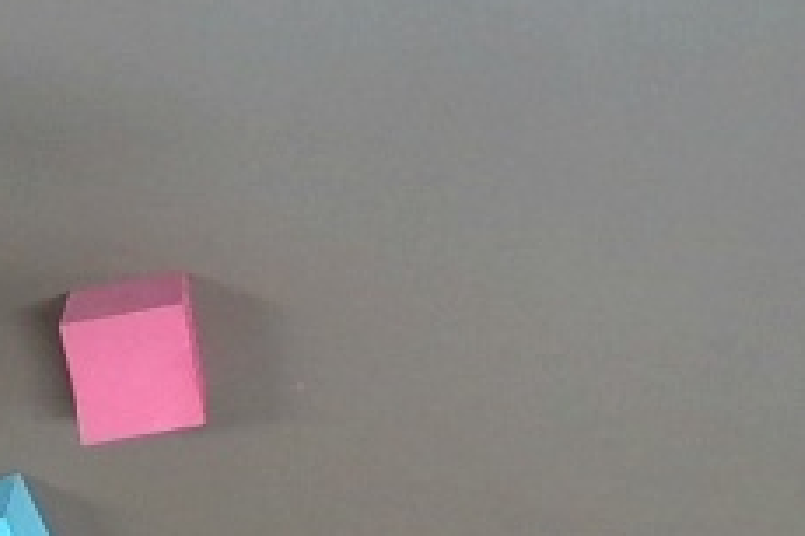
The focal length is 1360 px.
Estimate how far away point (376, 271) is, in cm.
68.6
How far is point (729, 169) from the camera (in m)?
0.682
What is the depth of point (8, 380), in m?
0.689
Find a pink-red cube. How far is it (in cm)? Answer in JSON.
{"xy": [131, 334], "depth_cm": 62.5}
